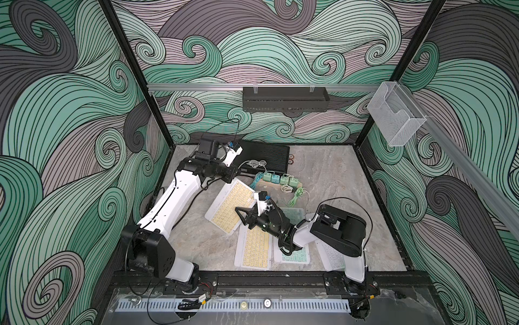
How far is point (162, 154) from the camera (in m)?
1.183
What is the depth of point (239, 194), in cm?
81.7
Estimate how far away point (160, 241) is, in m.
0.405
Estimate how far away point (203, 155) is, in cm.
62.1
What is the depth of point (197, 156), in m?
0.625
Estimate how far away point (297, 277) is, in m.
0.775
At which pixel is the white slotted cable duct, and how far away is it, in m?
(121, 304), 0.710 m
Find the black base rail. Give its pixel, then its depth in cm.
(137, 280), 76.2 cm
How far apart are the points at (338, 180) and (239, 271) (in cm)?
67.1
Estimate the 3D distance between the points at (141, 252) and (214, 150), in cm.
33.6
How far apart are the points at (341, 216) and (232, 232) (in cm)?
49.9
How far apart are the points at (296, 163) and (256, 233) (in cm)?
47.2
